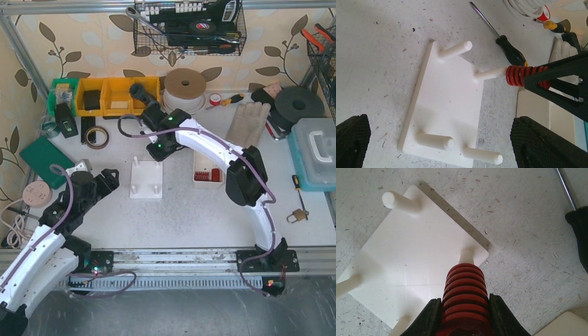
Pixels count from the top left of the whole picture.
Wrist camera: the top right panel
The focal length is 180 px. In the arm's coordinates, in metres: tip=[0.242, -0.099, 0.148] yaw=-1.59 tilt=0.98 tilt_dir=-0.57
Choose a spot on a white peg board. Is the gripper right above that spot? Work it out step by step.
White peg board: at (447, 102)
Going straight down, the gripper lands at: (365, 126)
Gap right in the image ≈ 0.107 m
Gap up in the image ≈ 0.033 m
Image right, in the arm's axes = (cos(yaw), sin(yaw)) = (cos(-1.59), sin(-1.59)) = (-0.019, -1.000)
Image up, in the arm's axes = (-sin(yaw), cos(yaw)) = (1.000, -0.019)
Move = gap right · image right + gap up · image up = 0.107 · (-0.019, -1.000) + 0.033 · (1.000, -0.019) = (0.031, -0.108) m
Target = tip + move = (0.242, -0.099) + (0.031, -0.108) = (0.273, -0.207) m
Length of the move = √(0.031² + (-0.108)²) = 0.112 m
Lined up (within 0.02 m)? 0.112 ≥ 0.02, so no
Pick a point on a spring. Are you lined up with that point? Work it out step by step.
Spring: at (521, 75)
Going straight down, the gripper lands at: (365, 126)
Gap right in the image ≈ 0.152 m
Gap up in the image ≈ 0.061 m
Image right, in the arm's axes = (cos(yaw), sin(yaw)) = (cos(-1.59), sin(-1.59)) = (-0.019, -1.000)
Image up, in the arm's axes = (-sin(yaw), cos(yaw)) = (1.000, -0.019)
Move = gap right · image right + gap up · image up = 0.152 · (-0.019, -1.000) + 0.061 · (1.000, -0.019) = (0.058, -0.153) m
Target = tip + move = (0.242, -0.099) + (0.058, -0.153) = (0.300, -0.252) m
Length of the move = √(0.058² + (-0.153)²) = 0.164 m
Lined up (within 0.02 m)? 0.164 ≥ 0.02, so no
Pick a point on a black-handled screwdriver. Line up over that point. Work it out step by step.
Black-handled screwdriver: at (511, 50)
Going straight down, the gripper lands at: (365, 126)
Gap right in the image ≈ 0.281 m
Gap up in the image ≈ 0.156 m
Image right, in the arm's axes = (cos(yaw), sin(yaw)) = (cos(-1.59), sin(-1.59)) = (-0.019, -1.000)
Image up, in the arm's axes = (-sin(yaw), cos(yaw)) = (1.000, -0.019)
Move = gap right · image right + gap up · image up = 0.281 · (-0.019, -1.000) + 0.156 · (1.000, -0.019) = (0.151, -0.284) m
Target = tip + move = (0.242, -0.099) + (0.151, -0.284) = (0.393, -0.383) m
Length of the move = √(0.151² + (-0.284)²) = 0.322 m
Lined up to begin with (within 0.02 m)? 0.322 ≥ 0.02, so no
